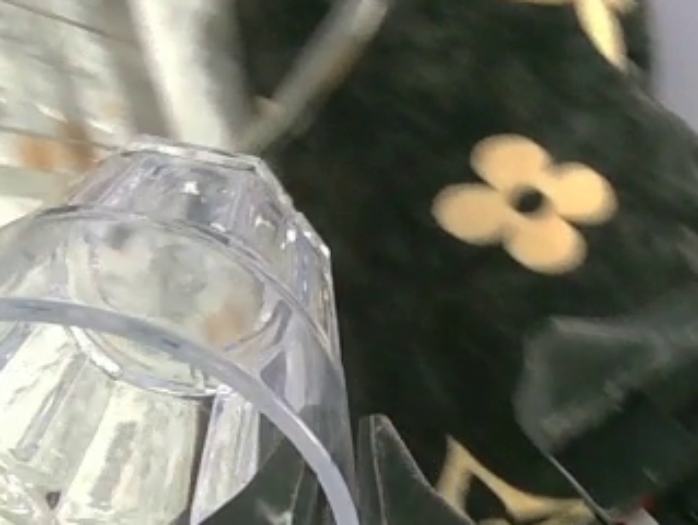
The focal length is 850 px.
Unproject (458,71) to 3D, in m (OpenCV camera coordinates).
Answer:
(0.080, -0.140, 0.637)

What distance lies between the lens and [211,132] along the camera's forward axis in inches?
27.42

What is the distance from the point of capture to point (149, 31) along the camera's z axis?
651 mm

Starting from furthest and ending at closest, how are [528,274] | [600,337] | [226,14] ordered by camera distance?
[226,14] > [528,274] > [600,337]

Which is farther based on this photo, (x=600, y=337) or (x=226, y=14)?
(x=226, y=14)

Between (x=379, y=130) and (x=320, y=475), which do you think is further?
(x=379, y=130)

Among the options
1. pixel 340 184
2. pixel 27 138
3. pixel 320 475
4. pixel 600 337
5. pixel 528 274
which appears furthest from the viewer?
pixel 340 184

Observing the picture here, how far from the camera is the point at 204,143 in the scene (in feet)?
2.240

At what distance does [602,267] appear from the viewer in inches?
24.46

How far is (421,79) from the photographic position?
25.14 inches

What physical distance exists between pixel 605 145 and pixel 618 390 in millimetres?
343

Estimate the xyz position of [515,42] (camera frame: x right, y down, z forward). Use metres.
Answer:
(0.124, -0.163, 0.645)

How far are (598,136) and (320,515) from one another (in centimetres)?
58.3

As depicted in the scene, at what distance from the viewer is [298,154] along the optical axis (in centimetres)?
69.4

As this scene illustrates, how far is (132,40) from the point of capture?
2.092ft

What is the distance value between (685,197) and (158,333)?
62.4 centimetres

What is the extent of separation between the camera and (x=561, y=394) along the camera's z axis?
0.321 metres

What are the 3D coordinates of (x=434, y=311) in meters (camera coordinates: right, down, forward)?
(0.063, 0.037, 0.631)

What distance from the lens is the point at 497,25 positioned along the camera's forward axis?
646 mm

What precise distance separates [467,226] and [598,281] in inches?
4.09

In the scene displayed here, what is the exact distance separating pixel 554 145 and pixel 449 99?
3.32 inches

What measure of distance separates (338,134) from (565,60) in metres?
0.181
